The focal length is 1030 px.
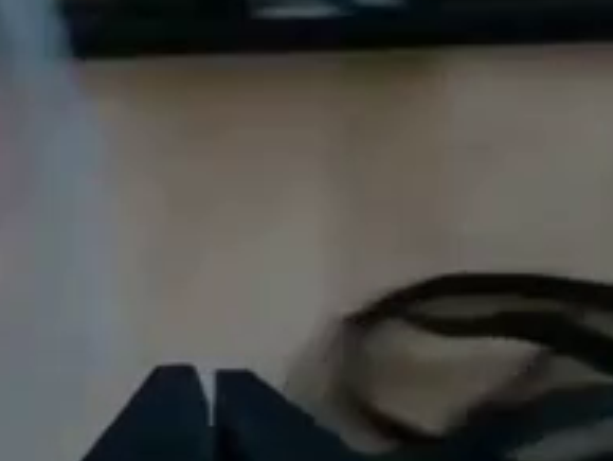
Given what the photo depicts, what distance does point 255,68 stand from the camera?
432mm

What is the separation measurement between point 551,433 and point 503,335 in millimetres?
35

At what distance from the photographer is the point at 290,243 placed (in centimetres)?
38.6

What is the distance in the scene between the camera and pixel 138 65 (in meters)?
0.437

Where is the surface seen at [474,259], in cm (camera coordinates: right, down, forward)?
(5.6, 1.0, 37.9)

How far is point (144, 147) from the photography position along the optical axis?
0.412 m

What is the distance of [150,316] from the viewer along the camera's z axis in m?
0.372

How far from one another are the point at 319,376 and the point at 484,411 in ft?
0.182

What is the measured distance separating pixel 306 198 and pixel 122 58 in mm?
108

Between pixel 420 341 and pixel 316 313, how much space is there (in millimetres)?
37

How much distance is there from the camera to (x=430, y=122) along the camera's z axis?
0.413 meters

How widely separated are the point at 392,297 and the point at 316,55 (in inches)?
4.88

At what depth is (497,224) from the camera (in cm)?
38.7

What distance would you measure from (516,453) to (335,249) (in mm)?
96

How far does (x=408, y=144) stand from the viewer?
0.407 m

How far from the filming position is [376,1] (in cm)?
42.3

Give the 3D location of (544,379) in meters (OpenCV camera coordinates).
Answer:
(0.073, 0.048, 0.348)

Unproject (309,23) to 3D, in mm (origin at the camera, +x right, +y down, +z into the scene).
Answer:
(0, -83, 426)
